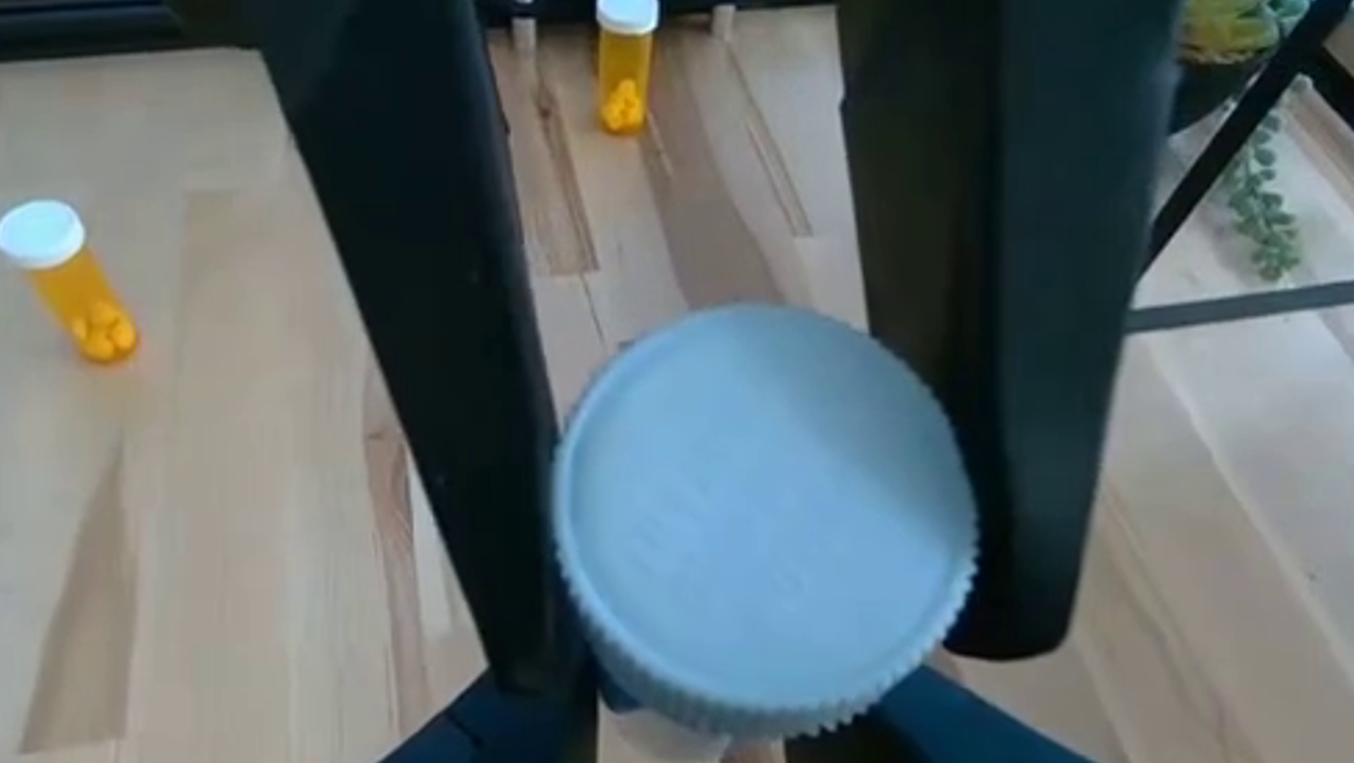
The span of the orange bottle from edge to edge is 1.0in.
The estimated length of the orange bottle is 2.5in.
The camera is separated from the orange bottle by 12.4in.
